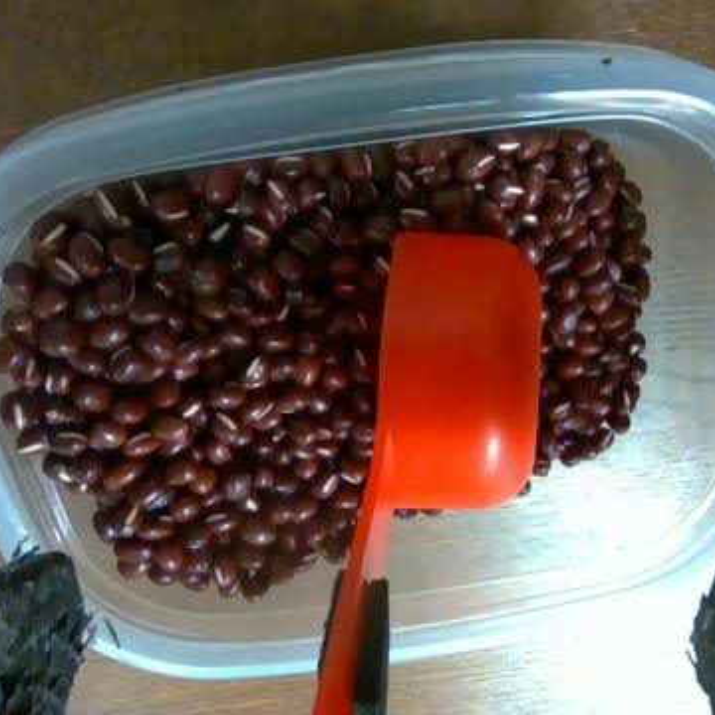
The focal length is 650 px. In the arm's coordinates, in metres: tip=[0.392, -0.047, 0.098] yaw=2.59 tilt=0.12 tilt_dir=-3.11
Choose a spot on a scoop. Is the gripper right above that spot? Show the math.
Scoop: at (459, 348)
Going straight down, the gripper lands at: (378, 440)
Gap right in the image: about 0.014 m
Gap up in the image: about 0.025 m
Image right, in the arm's axes = (cos(yaw), sin(yaw)) = (cos(2.59), sin(2.59)) = (-0.852, 0.524)
Image up, in the arm's axes = (-sin(yaw), cos(yaw)) = (-0.524, -0.852)
Move = gap right * image right + gap up * image up = 0.014 * (-0.852, 0.524) + 0.025 * (-0.524, -0.852) = (-0.025, -0.014) m
Target = tip + move = (0.392, -0.047) + (-0.025, -0.014) = (0.367, -0.061) m
Distance to move = sqrt((-0.025)^2 + (-0.014)^2) = 0.029 m
Lined up (within 0.02 m)? 0.029 >= 0.02, so no
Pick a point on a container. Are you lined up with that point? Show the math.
Container: at (606, 547)
Going straight down, the gripper lands at: (378, 440)
Gap right in the image: about 0.085 m
Gap up in the image: about -0.081 m
Image right, in the arm's axes = (cos(yaw), sin(yaw)) = (cos(2.59), sin(2.59)) = (-0.852, 0.524)
Image up, in the arm's axes = (-sin(yaw), cos(yaw)) = (-0.524, -0.852)
Move = gap right * image right + gap up * image up = 0.085 * (-0.852, 0.524) + (-0.081) * (-0.524, -0.852) = (-0.030, 0.114) m
Target = tip + move = (0.392, -0.047) + (-0.030, 0.114) = (0.362, 0.067) m
Distance to move = sqrt((-0.030)^2 + 0.114^2) = 0.118 m
Lined up (within 0.02 m)? 0.118 >= 0.02, so no
